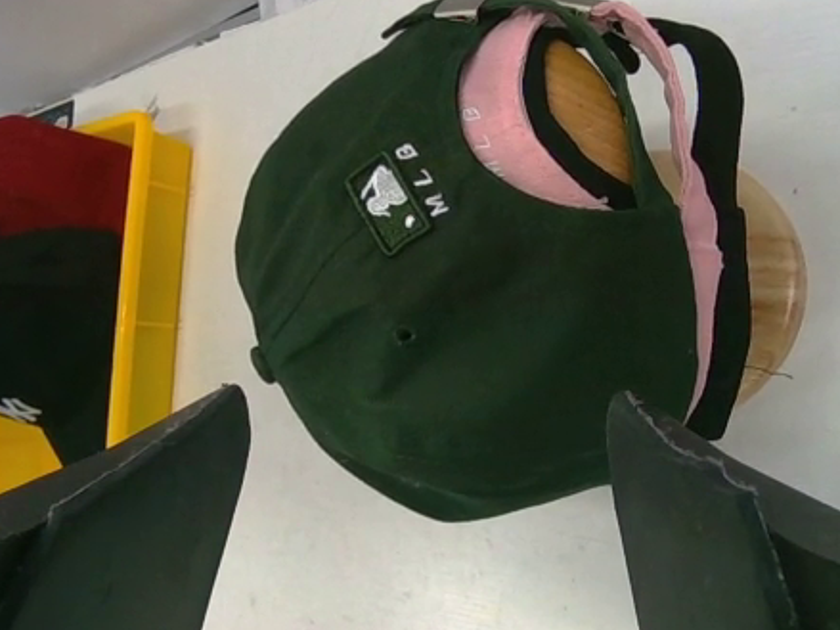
To get the black cap seen at [43, 288] sharp after focusing on the dark green hat, would the focus have to move farther out? Answer: yes
Compared with the dark green hat, does the black cap seen at [43, 288] need the focus ring turned more toward infinity? Answer: yes
Is the list [the black cap seen at [43, 288], the dark green hat] already sorted by image x from largest to smallest, with x growing rightward? Answer: no
If a printed copy of the photo were rotated by 180 degrees once, where would the wooden stand seen at [582, 106] be, right or left? Answer: left
If this photo were mirrored left-to-right, would the dark green hat then appear to the left of the black cap seen at [43, 288]? Answer: yes
